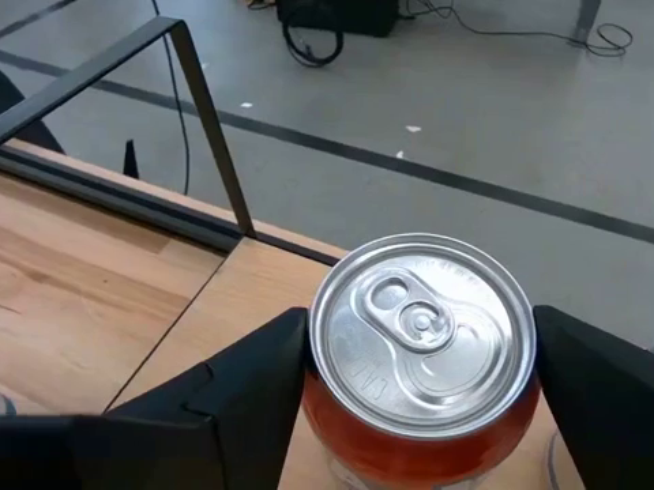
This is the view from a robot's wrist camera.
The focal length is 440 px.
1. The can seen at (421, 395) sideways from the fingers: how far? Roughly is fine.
Centering the tool tip on the can seen at (421, 395) calls for a sideways translation of 2 millimeters to the left.
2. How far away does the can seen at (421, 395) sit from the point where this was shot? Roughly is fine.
The distance between the lens and the can seen at (421, 395) is 98 millimeters.
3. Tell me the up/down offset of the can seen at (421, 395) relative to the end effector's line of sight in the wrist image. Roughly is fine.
The up/down offset of the can seen at (421, 395) from the tool axis, in the tool frame, is 10 millimeters down.
